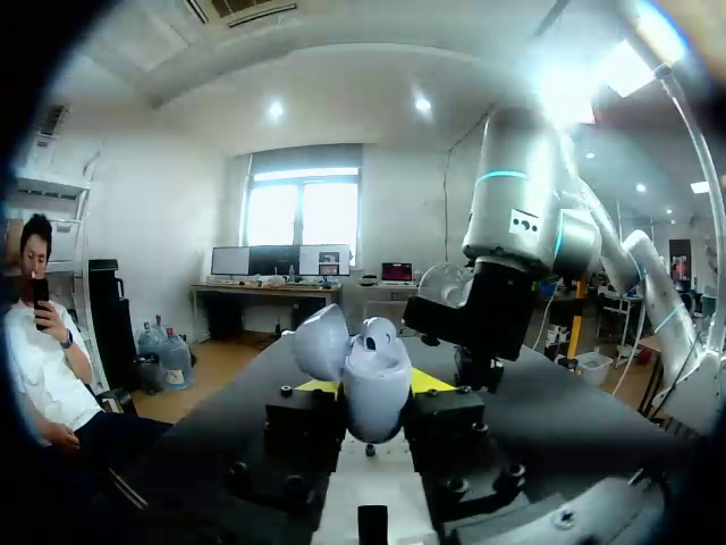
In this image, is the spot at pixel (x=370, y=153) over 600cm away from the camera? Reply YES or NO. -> NO.
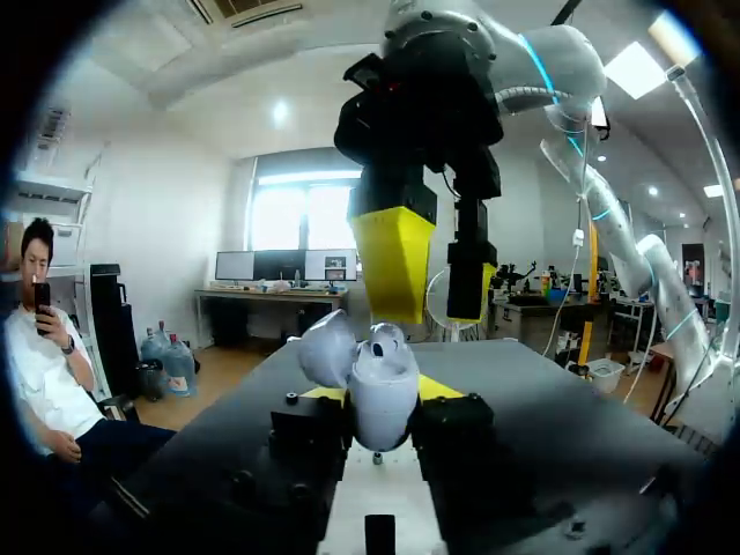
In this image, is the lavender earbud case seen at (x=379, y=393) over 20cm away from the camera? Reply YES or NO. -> NO.
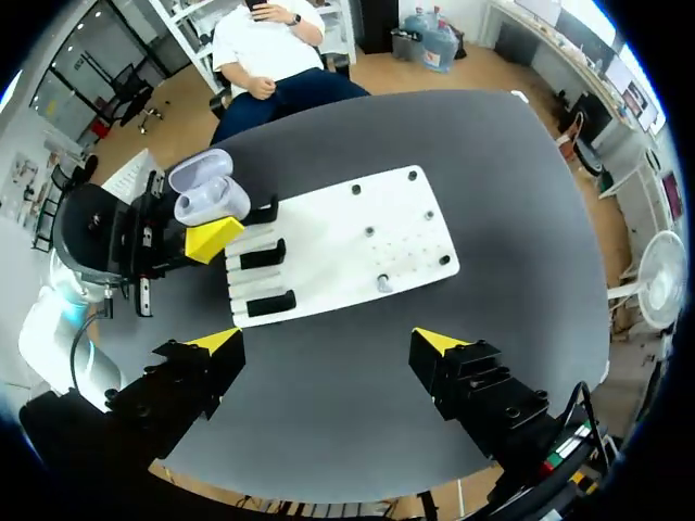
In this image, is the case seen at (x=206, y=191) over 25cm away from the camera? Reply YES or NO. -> NO.
